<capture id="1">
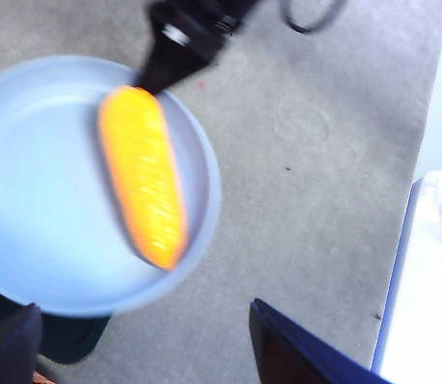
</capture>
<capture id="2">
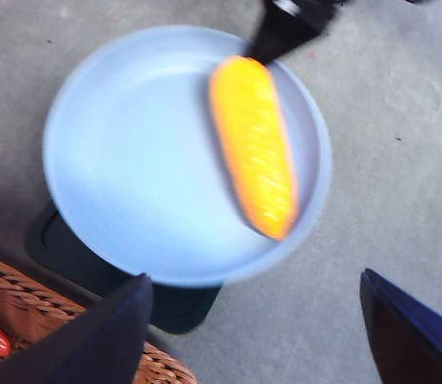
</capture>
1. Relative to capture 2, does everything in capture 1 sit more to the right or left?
left
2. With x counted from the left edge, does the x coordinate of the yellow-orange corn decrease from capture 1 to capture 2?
no
